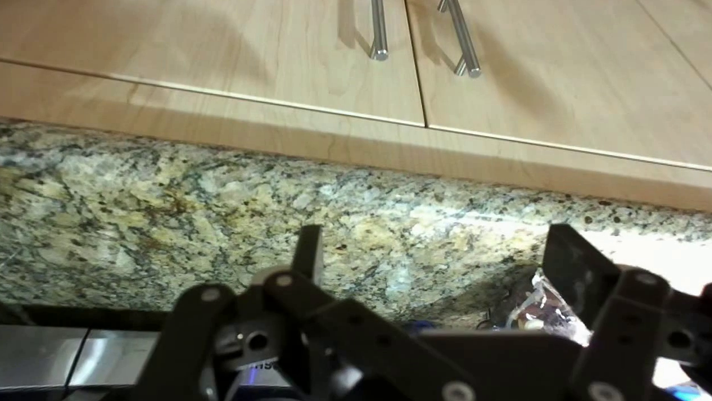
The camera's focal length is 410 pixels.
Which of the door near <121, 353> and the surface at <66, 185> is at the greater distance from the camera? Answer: The door near <121, 353>
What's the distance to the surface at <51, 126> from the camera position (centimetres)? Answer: 24.1 centimetres
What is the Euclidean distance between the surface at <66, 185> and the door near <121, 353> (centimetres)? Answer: 17.9 centimetres
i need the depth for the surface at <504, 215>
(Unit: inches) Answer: 11.5 inches
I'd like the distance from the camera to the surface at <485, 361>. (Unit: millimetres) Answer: 88 millimetres
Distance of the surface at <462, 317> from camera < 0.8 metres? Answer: Yes
